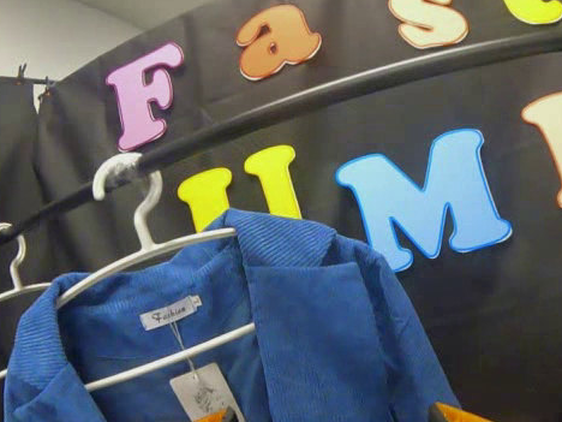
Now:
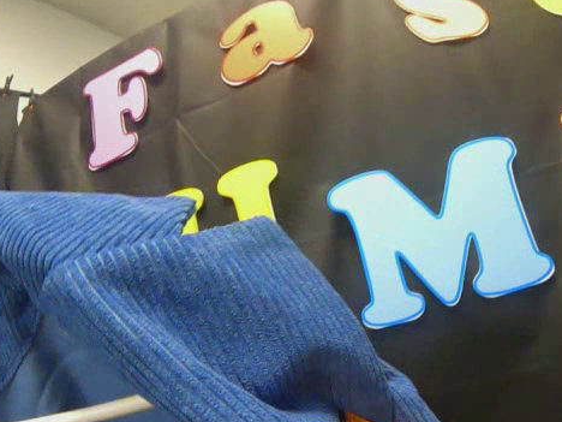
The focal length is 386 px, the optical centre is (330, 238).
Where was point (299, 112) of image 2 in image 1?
[309, 104]
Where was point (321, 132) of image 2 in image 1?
[327, 122]
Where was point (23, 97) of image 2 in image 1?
[38, 85]
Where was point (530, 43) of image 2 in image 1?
[502, 49]
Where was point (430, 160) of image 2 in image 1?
[416, 146]
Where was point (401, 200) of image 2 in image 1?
[394, 177]
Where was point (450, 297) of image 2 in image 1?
[432, 252]
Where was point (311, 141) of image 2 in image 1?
[320, 129]
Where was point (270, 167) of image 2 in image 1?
[289, 151]
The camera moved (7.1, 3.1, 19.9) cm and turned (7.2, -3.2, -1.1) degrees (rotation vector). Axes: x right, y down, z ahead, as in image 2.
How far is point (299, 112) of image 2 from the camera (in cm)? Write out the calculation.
Match in image 1: (309, 104)
Lens distortion: too large to triangulate
Depth by eye ≈ 72.3 cm
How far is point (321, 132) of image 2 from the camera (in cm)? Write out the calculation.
Match in image 1: (327, 122)
Lens distortion: too large to triangulate
Depth by eye ≈ 70.8 cm
